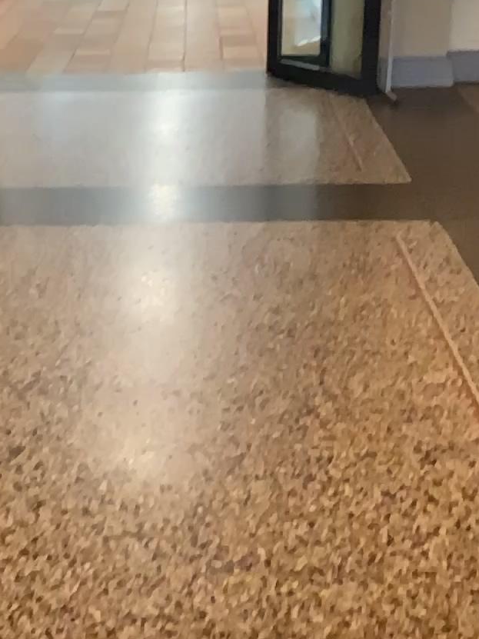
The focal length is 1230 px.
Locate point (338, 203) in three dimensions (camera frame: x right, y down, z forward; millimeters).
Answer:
(384, -451, 4818)

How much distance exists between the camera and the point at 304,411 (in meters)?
3.23

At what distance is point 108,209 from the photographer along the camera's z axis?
4.72m

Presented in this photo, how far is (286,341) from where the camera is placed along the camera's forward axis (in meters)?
3.63

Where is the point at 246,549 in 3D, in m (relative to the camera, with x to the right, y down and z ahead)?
(0.01, 0.49, 2.63)

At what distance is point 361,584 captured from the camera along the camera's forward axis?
252cm

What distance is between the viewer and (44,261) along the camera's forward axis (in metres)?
4.24

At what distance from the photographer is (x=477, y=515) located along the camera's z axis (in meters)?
2.77

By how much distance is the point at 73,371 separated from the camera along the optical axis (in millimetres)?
3444

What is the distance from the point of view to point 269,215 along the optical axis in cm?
469

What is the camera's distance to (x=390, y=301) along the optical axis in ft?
12.8
